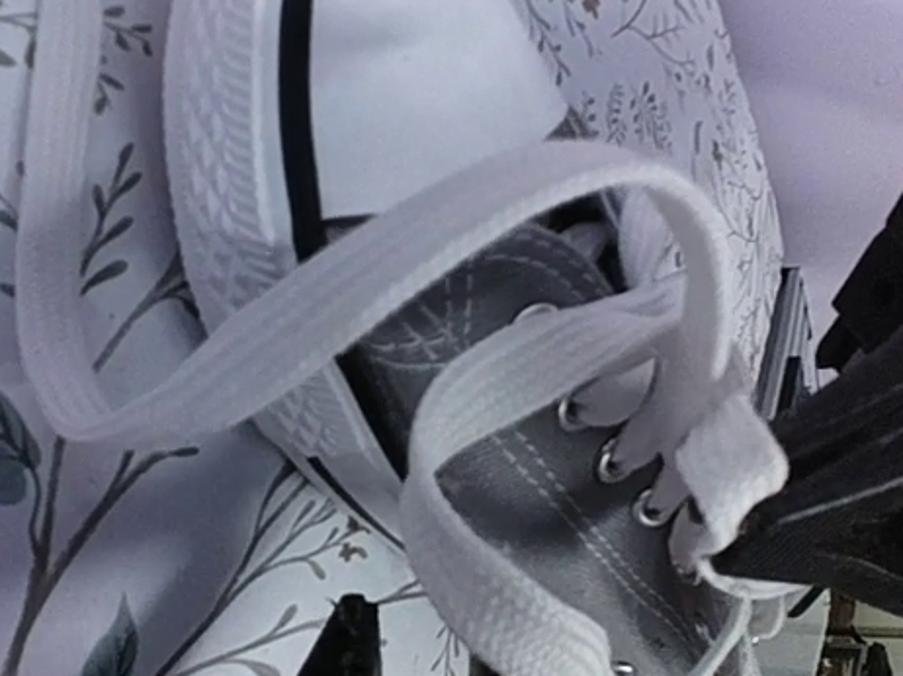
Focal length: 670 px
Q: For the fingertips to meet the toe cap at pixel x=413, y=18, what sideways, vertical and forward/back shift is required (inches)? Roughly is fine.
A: left by 0, up by 3, forward by 1
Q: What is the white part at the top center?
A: It is the white toe cap of a shoe.
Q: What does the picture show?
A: A close-up of a grey sneaker with loose white laces lying on a surface with a plant pattern, with dark gripper parts at the edges.
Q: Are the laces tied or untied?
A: Untied and loose
